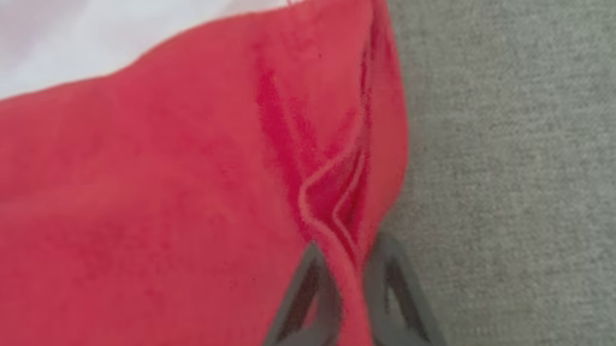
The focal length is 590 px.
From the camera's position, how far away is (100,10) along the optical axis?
14.2 cm

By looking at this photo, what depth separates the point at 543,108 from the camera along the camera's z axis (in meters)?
0.12

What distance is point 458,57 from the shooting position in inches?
5.13

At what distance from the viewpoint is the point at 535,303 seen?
106 mm

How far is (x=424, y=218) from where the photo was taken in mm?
117

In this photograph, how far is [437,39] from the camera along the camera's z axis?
13.3 cm

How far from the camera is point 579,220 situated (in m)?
0.11

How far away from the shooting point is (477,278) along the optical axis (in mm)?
110
